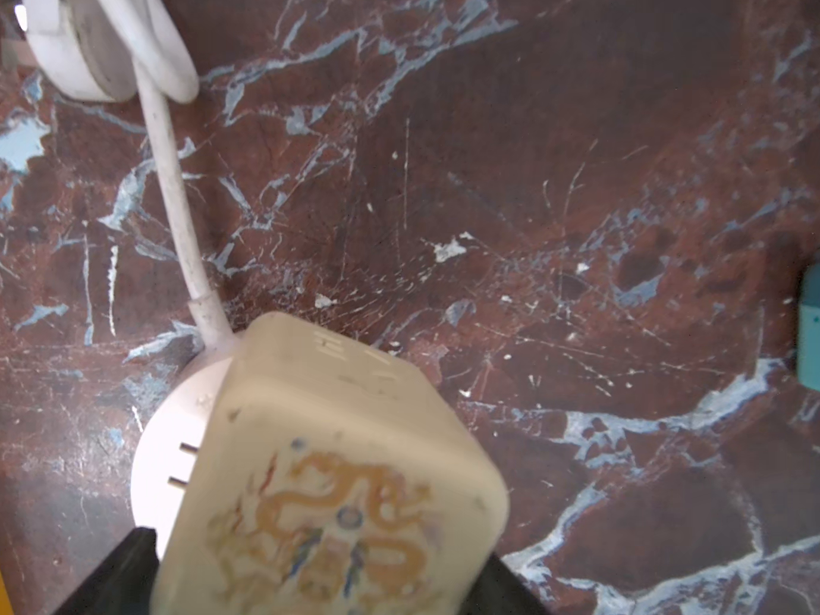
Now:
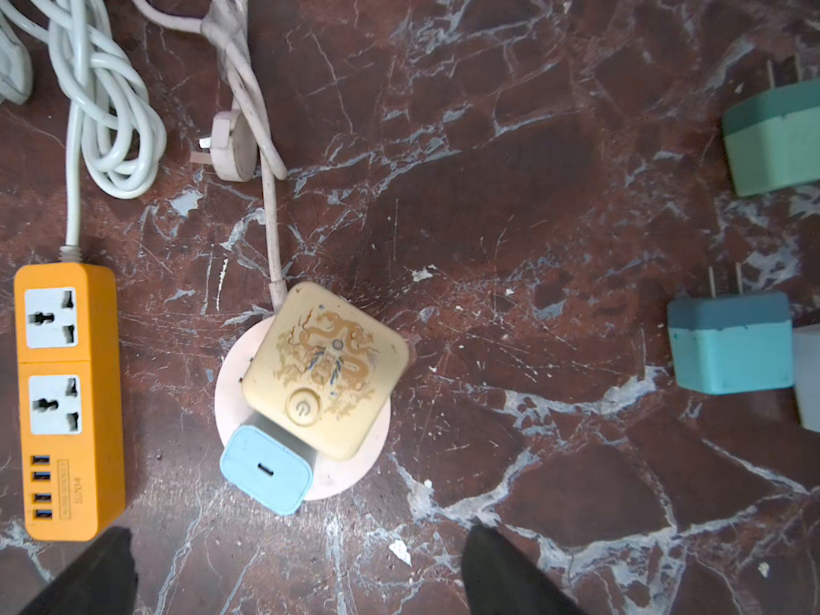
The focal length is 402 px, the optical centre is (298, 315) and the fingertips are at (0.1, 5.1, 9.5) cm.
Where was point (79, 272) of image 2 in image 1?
out of view
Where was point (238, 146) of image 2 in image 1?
[85, 25]
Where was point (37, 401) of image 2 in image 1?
out of view
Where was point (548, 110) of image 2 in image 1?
out of view
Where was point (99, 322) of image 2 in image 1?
out of view
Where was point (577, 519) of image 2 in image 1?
[646, 559]
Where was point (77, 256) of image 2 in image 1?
out of view
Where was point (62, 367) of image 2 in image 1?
out of view
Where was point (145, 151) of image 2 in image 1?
out of view
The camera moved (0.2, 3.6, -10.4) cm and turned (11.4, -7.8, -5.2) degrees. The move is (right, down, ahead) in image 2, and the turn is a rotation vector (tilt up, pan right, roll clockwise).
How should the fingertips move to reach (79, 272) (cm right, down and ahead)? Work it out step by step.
Same point in image 1: out of view, so can't triangulate
Depth ≈ 24.3 cm
Right of the camera = (x − centre x) × depth / focal length = (79 − 298) × 24.3 / 402 = -13.2 cm
Down from the camera = (y − centre y) × depth / focal length = (272 − 315) × 24.3 / 402 = -2.6 cm
From the fingertips = (right, down, depth) − fingertips = (-13.2, -2.6, 24.3) − (0.1, 5.1, 9.5) = (-13.3, -7.7, 14.8) cm
Between the fingers? no
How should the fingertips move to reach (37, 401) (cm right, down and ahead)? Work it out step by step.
Same point in image 1: out of view, so can't triangulate
Depth ≈ 24.9 cm
Right of the camera ≈ -16.2 cm
Down from the camera ≈ 4.9 cm
From the fingertips = (right, down, depth) − fingertips = (-16.2, 4.9, 24.9) − (0.1, 5.1, 9.5) = (-16.3, -0.2, 15.4) cm
Between the fingers? no
